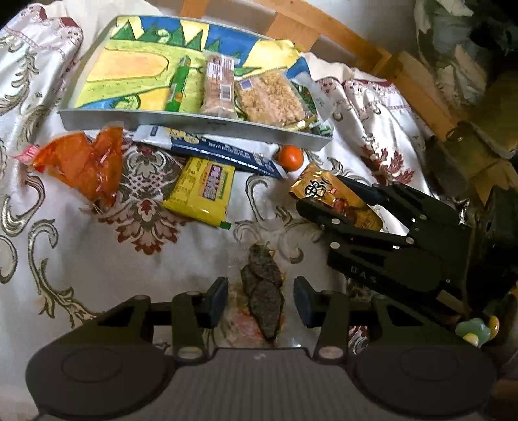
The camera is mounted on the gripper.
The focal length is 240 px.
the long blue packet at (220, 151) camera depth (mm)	244
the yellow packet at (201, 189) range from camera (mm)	208
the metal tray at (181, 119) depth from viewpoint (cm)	23.1
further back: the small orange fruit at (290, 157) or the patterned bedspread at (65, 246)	small orange fruit
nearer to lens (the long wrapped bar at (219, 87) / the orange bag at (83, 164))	orange bag
